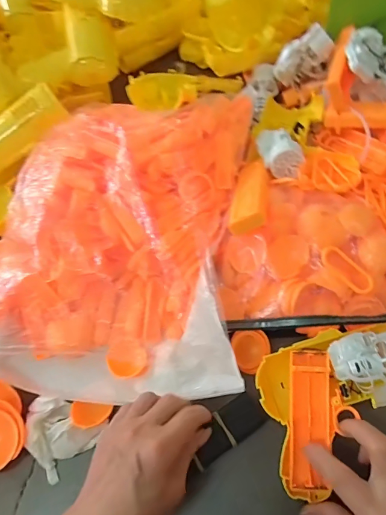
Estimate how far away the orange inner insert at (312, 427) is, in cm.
31.9
